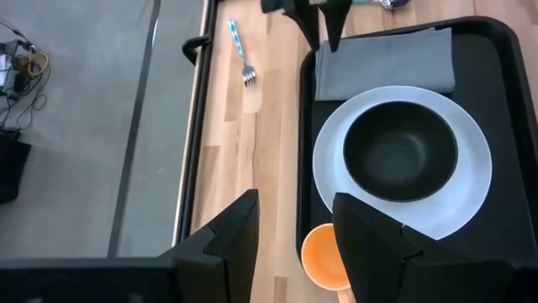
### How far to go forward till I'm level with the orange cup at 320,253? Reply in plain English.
Projected onto the approach axis, the distance from the fingertips to the orange cup at 320,253 comes to 9in.

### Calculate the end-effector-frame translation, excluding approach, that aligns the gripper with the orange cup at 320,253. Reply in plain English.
The in-plane displacement between the gripper axis and the orange cup at 320,253 amounts to 2in right and 9in down.

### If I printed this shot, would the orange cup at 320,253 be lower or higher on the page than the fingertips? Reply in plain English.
The orange cup at 320,253 is lower in the shot.

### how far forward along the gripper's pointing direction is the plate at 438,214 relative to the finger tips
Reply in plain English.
Along the gripper's pointing direction, the plate at 438,214 lies ahead of the fingertips by 11in.

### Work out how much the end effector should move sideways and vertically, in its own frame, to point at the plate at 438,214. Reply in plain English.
Aligning the claw with the plate at 438,214 in gripper coordinates takes 10in right and 7in down.

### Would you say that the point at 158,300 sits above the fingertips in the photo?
No.

